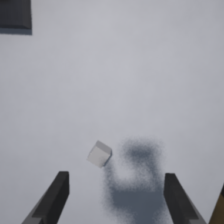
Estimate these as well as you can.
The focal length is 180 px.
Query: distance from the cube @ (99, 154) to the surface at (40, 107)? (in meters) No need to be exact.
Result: 0.13 meters
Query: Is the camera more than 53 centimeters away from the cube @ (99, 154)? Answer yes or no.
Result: No
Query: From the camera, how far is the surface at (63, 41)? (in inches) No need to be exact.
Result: 12 inches
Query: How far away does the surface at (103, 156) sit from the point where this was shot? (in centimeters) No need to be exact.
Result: 30 centimeters
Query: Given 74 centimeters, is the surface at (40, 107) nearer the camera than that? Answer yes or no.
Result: Yes
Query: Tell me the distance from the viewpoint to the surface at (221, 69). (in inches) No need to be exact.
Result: 11 inches
